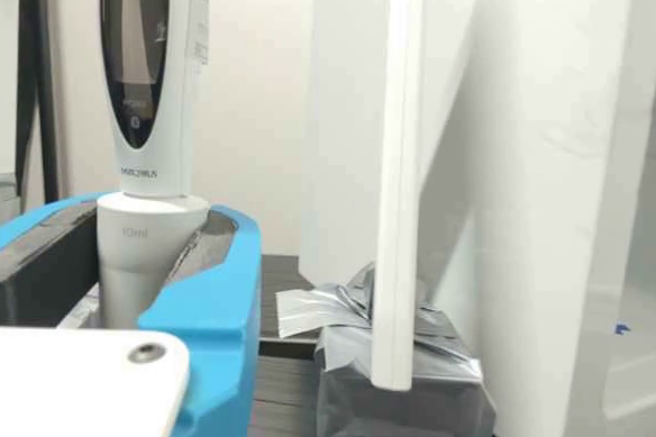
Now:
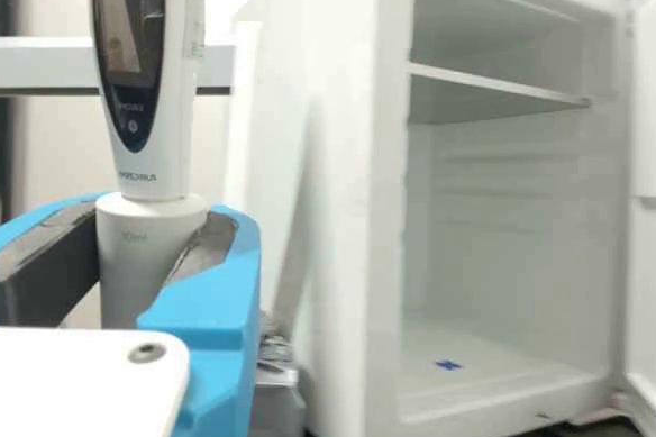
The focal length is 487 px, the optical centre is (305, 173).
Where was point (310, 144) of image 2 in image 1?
[479, 51]
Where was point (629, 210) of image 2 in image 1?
out of view
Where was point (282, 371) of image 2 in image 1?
[461, 359]
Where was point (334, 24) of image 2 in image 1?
out of view
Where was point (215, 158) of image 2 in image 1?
[269, 70]
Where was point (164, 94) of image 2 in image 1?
moved
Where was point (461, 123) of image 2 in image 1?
hidden
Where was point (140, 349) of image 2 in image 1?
on the gripper
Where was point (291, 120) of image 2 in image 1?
[440, 18]
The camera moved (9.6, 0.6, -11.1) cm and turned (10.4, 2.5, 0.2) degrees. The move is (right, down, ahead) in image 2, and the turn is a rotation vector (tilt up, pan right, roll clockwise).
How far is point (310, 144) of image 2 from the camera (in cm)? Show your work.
Match in image 1: (479, 51)
Lens distortion: small
Without the rotation = (479, 51) rotated by (-10.4, -2.5, -0.2) degrees = (451, 142)
Shift in x = 451 − 310 = 141 px
Pixels from centre = 451 − 305 = 146 px
Depth = (focal length × move right − pixels from centre × move ahead) / shift = (487 × 9.6 − 146 × (-11.1)) / 141 = (4675.2 − (-1620.6)) / 141 = 6295.8 / 141 = 44.7 cm
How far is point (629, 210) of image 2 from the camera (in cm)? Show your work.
Match in image 1: out of view, so can't triangulate
Depth ≈ 49.0 cm
